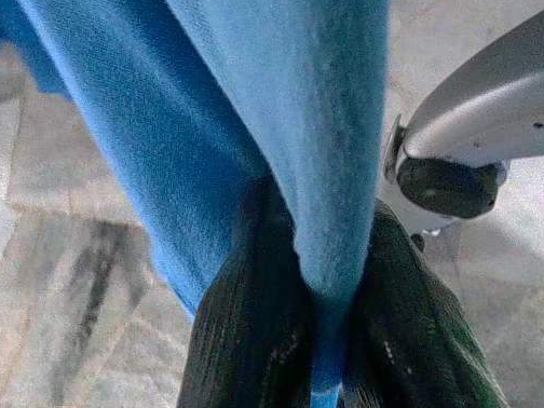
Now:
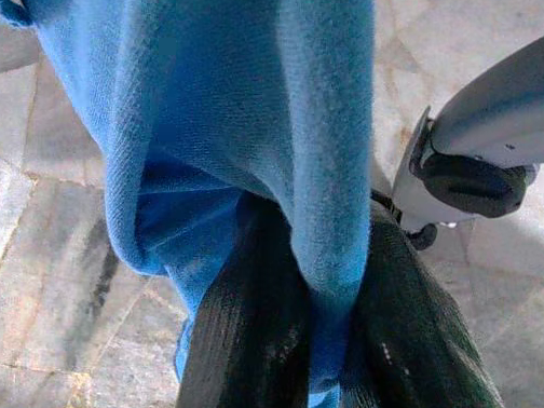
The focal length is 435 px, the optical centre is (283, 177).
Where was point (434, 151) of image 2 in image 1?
[407, 156]
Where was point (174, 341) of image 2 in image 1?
[165, 369]
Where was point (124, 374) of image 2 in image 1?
[114, 406]
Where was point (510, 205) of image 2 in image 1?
[483, 204]
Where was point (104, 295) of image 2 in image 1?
[91, 325]
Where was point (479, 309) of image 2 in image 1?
[472, 320]
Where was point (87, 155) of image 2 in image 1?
[73, 185]
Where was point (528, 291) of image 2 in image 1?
[519, 300]
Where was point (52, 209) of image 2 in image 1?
[37, 241]
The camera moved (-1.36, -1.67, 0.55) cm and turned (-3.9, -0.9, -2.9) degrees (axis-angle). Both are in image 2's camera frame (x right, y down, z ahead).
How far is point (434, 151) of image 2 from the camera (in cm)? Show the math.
In image 1: (407, 156)
Lens distortion: small
With the camera's turn undone = (407, 156) rotated by (3.9, 0.9, 2.9) degrees = (417, 133)
Disparity in y = 133 - 151 = -18 px
Pixels from centre = 133 - 177 = -44 px
Depth = (focal length * move down - pixels from centre * move ahead) / disparity = (435 * (-1.67) - (-44) * 0.55) / (-18) = (-726.45 - (-24.2)) / (-18) = -702.25 / (-18) = 39.0 cm
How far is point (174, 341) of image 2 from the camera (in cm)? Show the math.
In image 1: (165, 369)
Lens distortion: small
With the camera's turn undone = (165, 369) rotated by (3.9, 0.9, 2.9) degrees = (167, 328)
Disparity in y = 328 - 341 = -13 px
Pixels from centre = 328 - 177 = 151 px
Depth = (focal length * move down - pixels from centre * move ahead) / disparity = (435 * (-1.67) - 151 * 0.55) / (-13) = (-726.45 - 83.05) / (-13) = -809.5 / (-13) = 62.3 cm
